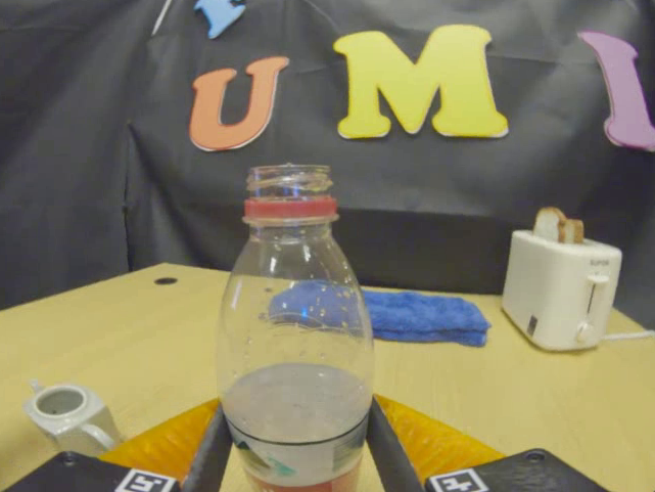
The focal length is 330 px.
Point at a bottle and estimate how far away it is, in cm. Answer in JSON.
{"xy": [292, 321], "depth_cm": 9.9}
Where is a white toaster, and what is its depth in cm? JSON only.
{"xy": [560, 283], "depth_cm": 33.3}
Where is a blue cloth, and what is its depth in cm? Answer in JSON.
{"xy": [415, 316], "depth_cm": 49.1}
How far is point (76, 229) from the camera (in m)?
0.89
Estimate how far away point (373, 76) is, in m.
0.63
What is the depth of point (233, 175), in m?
0.83
